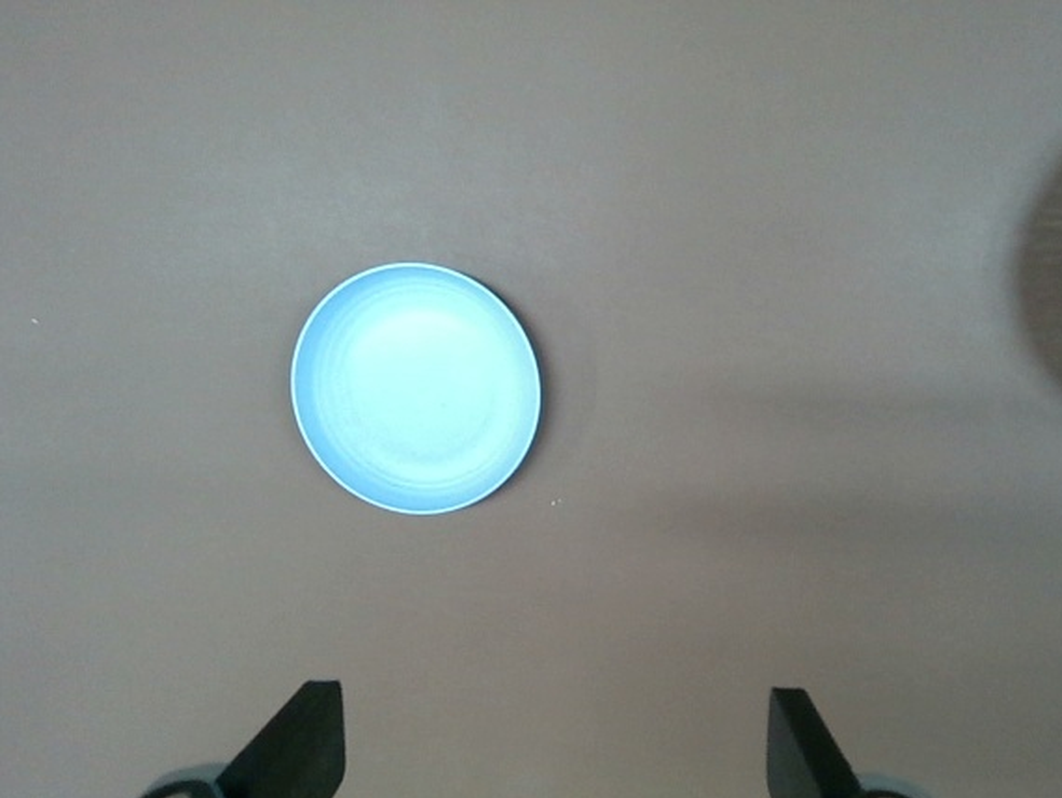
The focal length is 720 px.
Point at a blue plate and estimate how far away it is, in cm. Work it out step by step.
Position in the image: (416, 390)
Opposite edges: (291, 388), (539, 388)
Span in the image = 539 − 291 = 248 px
Actual span ≈ 19.8 cm
Distance from the camera = focal length × actual span ÷ span in the image = 720 × 19.8 ÷ 248 = 57.5 cm
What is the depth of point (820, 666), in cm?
63.1
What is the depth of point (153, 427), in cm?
60.7
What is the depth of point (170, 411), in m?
0.603
